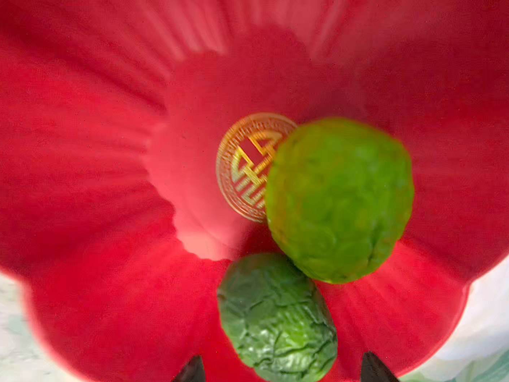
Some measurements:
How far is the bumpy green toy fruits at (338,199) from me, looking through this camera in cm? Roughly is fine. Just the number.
10
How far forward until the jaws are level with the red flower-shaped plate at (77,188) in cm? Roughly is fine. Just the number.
5
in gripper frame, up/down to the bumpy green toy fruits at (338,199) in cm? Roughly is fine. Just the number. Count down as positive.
-5
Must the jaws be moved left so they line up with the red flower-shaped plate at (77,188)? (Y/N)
Y
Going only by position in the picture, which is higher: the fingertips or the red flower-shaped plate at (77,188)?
the red flower-shaped plate at (77,188)
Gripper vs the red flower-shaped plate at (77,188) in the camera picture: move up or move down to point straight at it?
up
